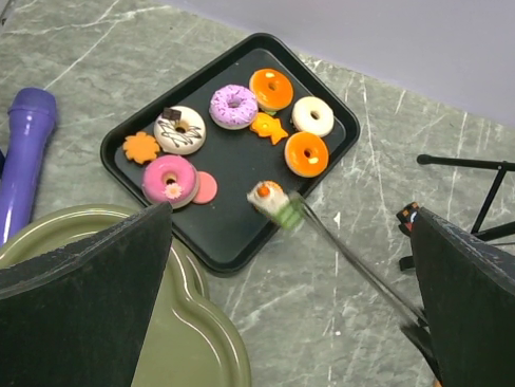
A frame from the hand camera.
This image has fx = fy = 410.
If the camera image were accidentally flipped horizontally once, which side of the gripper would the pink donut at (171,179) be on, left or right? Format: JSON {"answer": "right"}
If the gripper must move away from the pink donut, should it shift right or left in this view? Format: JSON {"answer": "right"}
